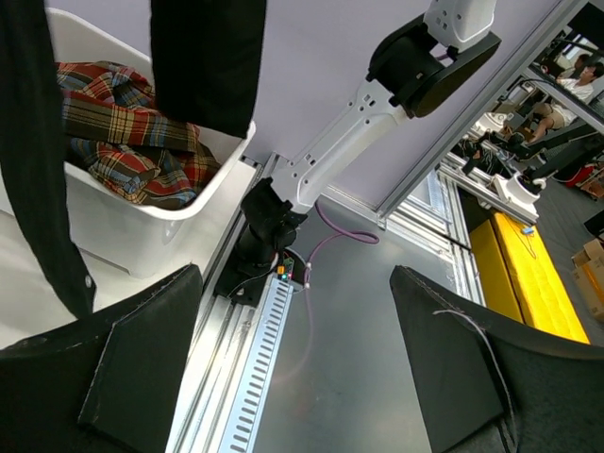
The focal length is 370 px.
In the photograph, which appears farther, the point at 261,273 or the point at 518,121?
the point at 518,121

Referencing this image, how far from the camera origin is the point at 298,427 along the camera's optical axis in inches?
18.56

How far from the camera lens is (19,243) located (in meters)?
0.457

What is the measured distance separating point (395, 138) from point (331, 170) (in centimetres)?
34.4

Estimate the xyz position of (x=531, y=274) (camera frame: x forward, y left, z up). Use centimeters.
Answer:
(200.3, -125.4, -24.3)

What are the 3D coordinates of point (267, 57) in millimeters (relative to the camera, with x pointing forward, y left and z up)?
(699, 69, 330)

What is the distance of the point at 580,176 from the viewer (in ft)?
16.833

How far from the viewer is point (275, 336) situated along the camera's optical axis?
1.778 ft

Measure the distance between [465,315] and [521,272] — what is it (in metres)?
2.184

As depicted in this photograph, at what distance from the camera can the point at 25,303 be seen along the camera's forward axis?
0.419m

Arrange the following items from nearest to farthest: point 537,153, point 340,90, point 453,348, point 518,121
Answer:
1. point 453,348
2. point 340,90
3. point 537,153
4. point 518,121

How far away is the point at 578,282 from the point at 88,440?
4.023 m

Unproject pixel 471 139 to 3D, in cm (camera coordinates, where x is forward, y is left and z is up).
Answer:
(120.1, -55.1, 29.8)

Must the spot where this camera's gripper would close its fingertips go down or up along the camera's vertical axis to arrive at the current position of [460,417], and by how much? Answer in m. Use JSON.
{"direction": "down", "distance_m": 0.028}

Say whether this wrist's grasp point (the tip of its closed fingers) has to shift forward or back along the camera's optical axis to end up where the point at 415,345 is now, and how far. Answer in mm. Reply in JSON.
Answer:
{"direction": "back", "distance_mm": 23}

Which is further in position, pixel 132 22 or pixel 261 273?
pixel 132 22

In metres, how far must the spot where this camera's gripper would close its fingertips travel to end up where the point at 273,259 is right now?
0.454

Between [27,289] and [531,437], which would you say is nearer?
[531,437]

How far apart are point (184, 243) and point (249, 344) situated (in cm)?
18.8

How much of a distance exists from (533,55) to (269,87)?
474mm

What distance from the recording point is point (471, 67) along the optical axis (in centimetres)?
41.0

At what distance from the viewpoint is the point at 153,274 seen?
51.0 centimetres

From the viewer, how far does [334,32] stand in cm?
65.0

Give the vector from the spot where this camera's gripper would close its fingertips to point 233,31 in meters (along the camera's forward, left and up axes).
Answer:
(0.198, 0.064, 0.208)

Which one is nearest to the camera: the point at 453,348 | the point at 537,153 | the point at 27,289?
the point at 453,348

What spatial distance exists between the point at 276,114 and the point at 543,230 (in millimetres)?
3749

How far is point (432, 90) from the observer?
401 mm
